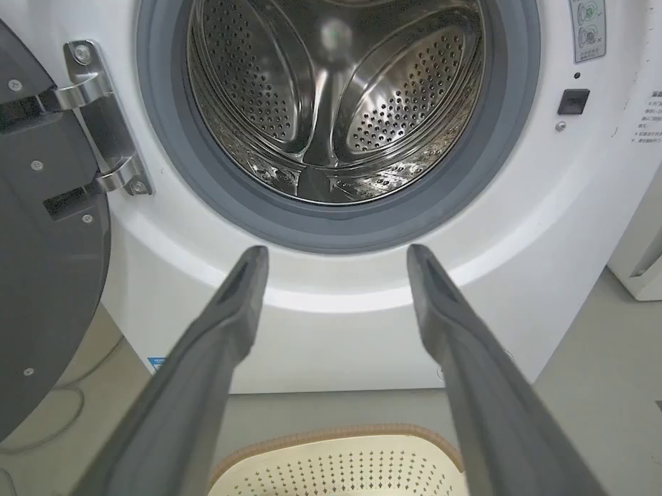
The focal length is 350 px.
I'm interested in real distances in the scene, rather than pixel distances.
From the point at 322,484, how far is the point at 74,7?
1.836 feet

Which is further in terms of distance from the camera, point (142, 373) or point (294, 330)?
point (142, 373)

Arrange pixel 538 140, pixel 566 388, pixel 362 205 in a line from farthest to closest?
pixel 566 388 → pixel 362 205 → pixel 538 140

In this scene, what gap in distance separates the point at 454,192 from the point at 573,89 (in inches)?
5.31

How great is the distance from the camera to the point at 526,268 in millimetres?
396

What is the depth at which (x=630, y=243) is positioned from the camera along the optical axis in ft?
2.31

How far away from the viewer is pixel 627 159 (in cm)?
30.6

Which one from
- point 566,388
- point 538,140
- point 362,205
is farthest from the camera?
point 566,388

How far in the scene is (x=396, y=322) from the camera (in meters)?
0.46

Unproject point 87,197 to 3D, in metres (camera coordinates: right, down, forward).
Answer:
(-0.210, -0.043, 0.306)

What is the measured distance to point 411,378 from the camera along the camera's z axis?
554 millimetres

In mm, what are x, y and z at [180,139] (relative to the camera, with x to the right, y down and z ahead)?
(-139, -100, 326)

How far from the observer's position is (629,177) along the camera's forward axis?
317 mm

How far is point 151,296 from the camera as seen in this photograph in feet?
1.43

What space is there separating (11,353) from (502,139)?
0.47m

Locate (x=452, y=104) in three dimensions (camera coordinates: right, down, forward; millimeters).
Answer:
(127, -152, 359)

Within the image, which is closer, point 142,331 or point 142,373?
point 142,331

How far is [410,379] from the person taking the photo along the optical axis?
0.56 meters

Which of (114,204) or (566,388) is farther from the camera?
(566,388)

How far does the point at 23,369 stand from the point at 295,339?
28.4 cm

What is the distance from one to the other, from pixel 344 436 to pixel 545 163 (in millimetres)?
370

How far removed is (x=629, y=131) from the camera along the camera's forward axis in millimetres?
288

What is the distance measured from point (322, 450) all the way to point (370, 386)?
0.17 meters
